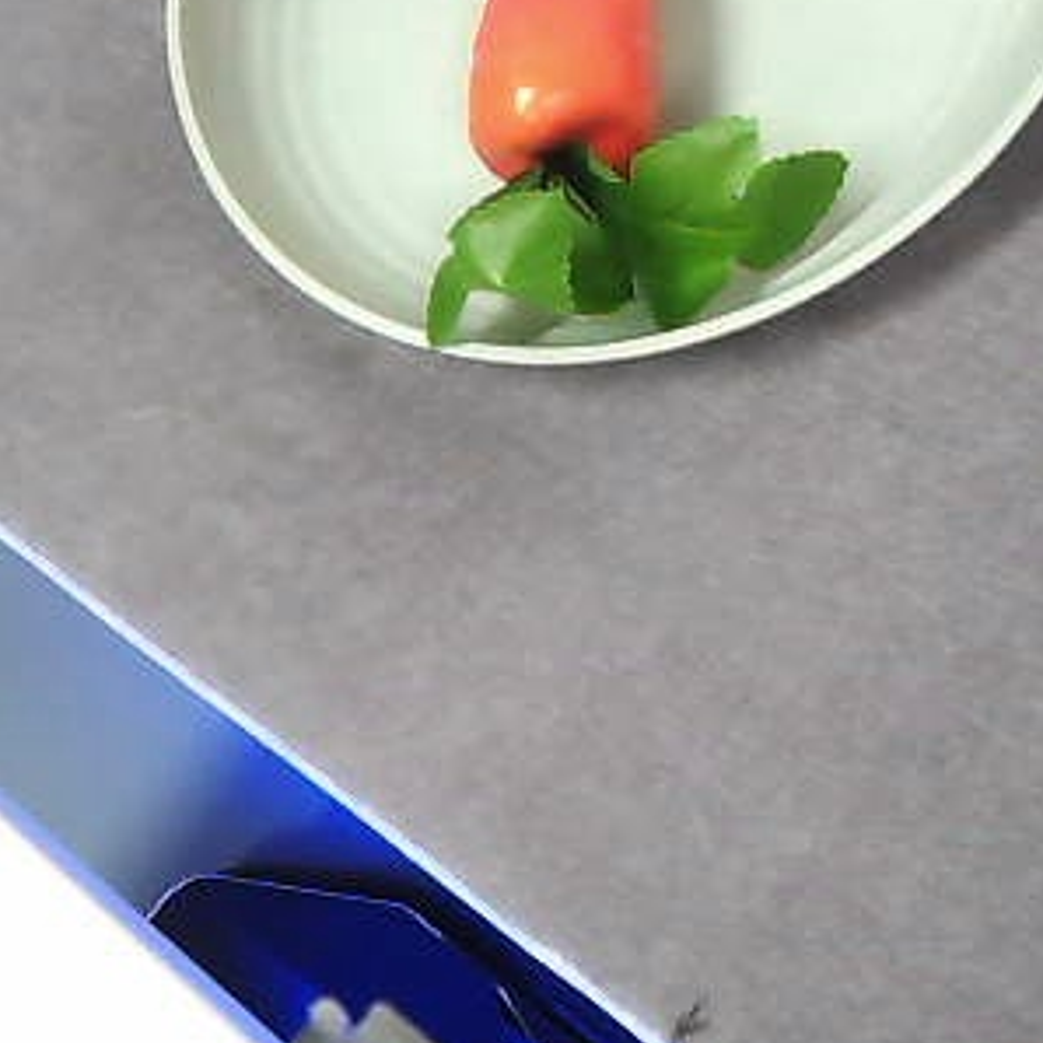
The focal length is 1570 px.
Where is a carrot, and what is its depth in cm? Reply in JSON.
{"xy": [565, 75], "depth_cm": 30.9}
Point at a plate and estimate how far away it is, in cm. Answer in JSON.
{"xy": [901, 43], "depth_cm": 32.9}
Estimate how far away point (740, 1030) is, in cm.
30.3
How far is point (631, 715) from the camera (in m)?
0.322
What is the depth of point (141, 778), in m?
1.191
